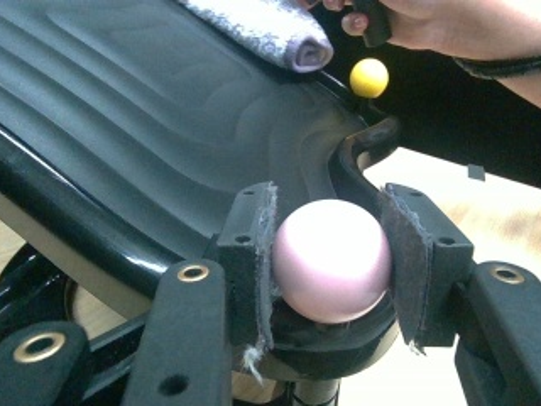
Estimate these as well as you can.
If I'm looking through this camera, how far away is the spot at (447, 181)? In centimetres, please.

About 44.5 centimetres from the camera.

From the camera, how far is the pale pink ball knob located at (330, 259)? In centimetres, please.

Roughly 8.3 centimetres from the viewpoint.

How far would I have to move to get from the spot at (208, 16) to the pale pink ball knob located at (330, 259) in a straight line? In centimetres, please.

Estimated: 28.5 centimetres.

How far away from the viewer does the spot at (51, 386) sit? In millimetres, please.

It's roughly 50 millimetres from the lens.

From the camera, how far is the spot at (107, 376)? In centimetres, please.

Estimated at 6.2 centimetres.

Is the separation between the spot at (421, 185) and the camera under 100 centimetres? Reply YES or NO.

YES

